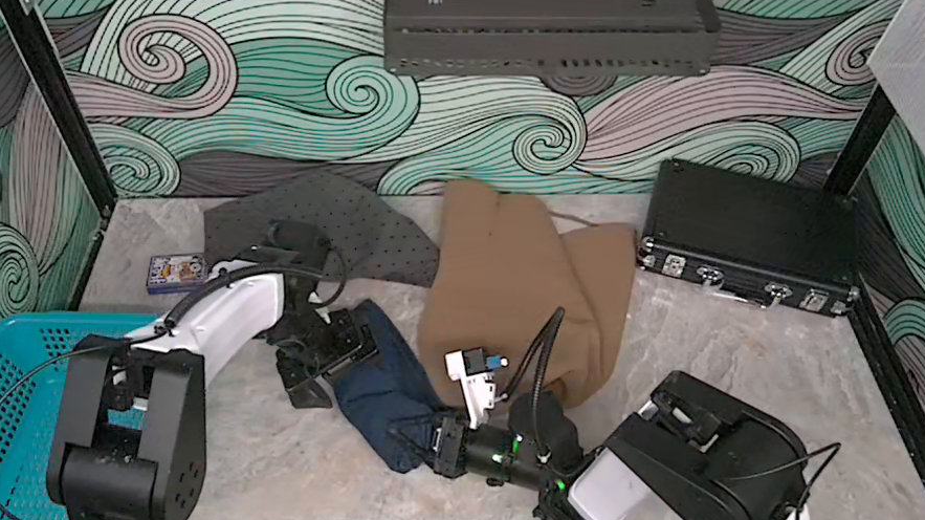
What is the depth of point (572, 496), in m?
0.77
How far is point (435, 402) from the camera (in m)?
0.97
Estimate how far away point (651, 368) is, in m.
1.04
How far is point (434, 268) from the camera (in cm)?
110.6
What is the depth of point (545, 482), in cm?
79.2
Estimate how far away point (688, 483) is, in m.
0.56
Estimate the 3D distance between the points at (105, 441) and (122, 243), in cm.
71.0
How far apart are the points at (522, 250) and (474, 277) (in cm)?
9.3
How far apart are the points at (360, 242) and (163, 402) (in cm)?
62.0
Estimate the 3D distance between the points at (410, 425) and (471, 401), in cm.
8.2
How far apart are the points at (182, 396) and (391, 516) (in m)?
0.45
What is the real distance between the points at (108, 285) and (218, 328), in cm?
61.5
